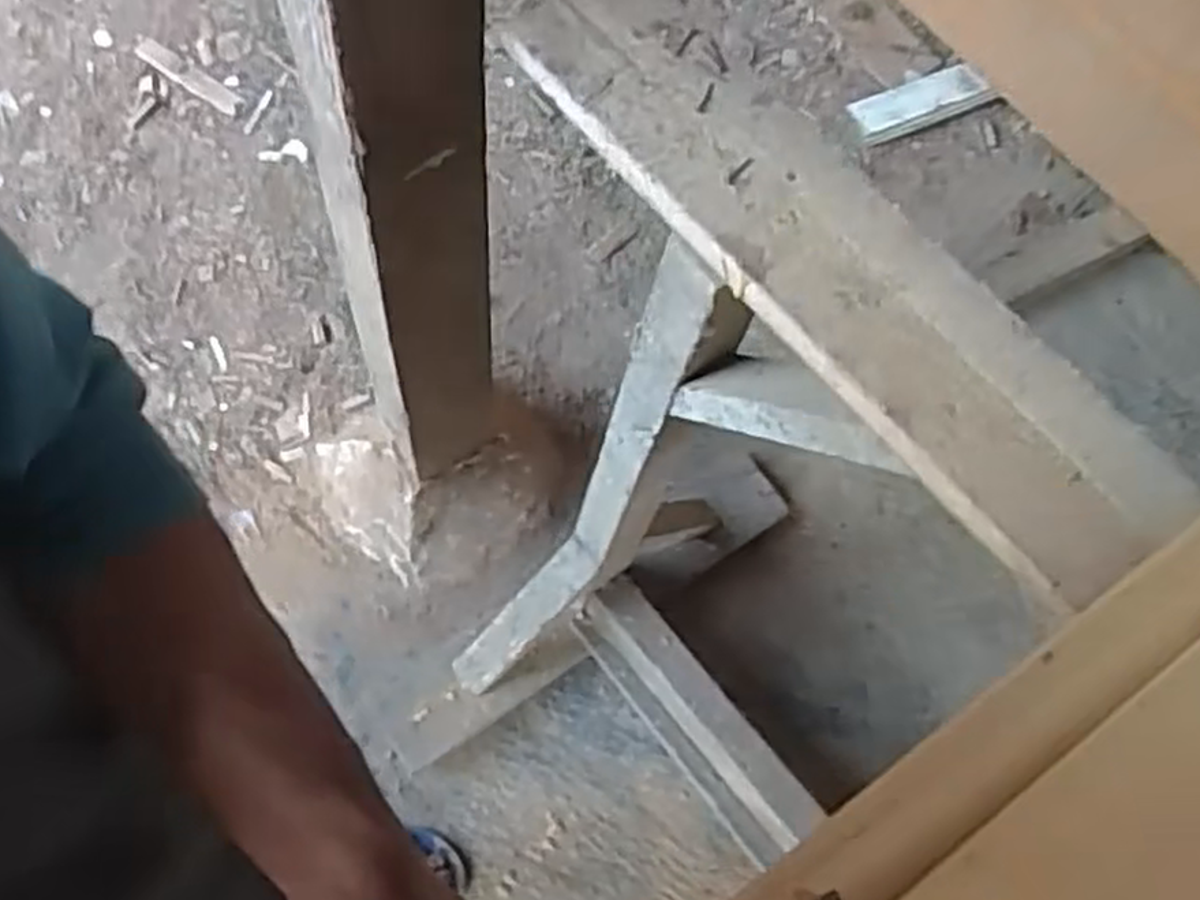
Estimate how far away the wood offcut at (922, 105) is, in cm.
170.8
